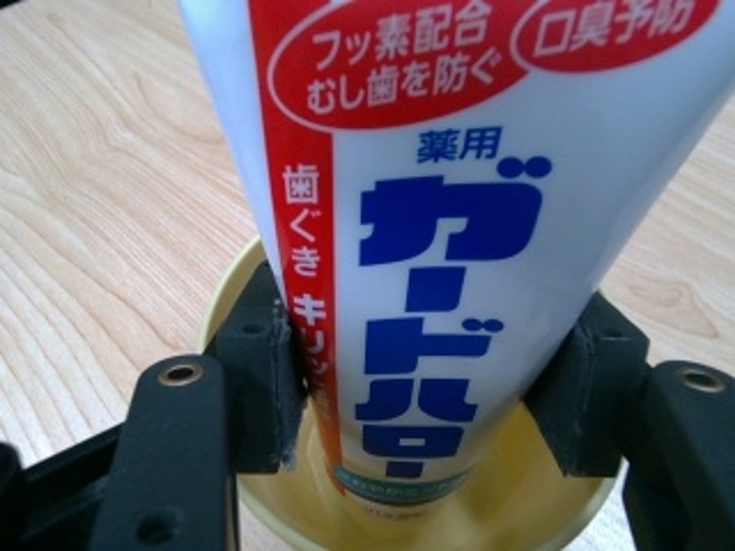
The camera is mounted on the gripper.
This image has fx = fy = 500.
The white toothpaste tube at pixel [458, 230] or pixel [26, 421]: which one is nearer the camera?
The white toothpaste tube at pixel [458, 230] is the nearer one.
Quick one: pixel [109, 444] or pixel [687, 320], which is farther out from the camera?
Pixel [687, 320].
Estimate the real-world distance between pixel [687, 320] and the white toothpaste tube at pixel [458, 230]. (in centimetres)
It's about 20.0 cm.
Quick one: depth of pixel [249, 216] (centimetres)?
25.3 cm, roughly.
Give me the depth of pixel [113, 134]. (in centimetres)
Around 29.4 cm.
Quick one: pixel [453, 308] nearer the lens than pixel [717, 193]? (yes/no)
yes
